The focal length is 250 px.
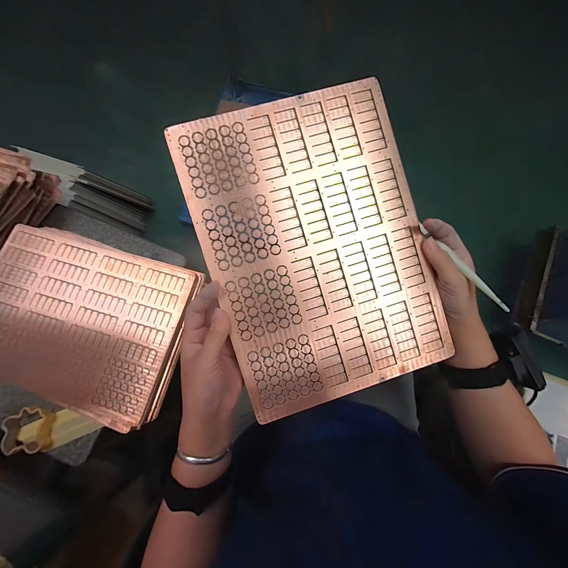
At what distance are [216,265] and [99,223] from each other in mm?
418

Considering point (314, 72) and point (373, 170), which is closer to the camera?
point (373, 170)

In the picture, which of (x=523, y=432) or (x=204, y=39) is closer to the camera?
(x=523, y=432)

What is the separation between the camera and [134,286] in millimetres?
407

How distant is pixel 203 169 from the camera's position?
261 millimetres

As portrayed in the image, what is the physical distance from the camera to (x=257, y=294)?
0.269 m

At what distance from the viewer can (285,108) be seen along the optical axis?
10.51 inches

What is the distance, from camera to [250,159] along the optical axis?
10.40 inches

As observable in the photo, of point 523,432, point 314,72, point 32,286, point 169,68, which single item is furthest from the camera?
point 169,68

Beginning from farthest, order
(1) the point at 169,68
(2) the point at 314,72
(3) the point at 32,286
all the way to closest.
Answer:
(1) the point at 169,68, (2) the point at 314,72, (3) the point at 32,286

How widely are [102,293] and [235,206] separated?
30.1cm

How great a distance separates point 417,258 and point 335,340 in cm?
13.4

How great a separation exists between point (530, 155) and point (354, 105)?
1.159 meters

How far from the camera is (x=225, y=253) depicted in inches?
10.42

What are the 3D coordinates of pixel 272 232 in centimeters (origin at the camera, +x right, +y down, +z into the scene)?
(-1.2, -5.6, 26.8)

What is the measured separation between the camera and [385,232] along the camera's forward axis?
280 mm

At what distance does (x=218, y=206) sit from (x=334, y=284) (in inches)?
5.99

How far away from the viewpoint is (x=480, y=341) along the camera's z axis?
0.294 m

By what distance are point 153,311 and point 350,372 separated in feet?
1.045

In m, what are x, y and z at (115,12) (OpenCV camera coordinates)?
(-0.772, -1.241, 1.123)

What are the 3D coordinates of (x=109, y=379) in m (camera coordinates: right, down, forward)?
(-0.268, 0.146, 0.376)

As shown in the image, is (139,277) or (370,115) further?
(139,277)

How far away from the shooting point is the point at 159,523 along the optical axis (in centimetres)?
26.1
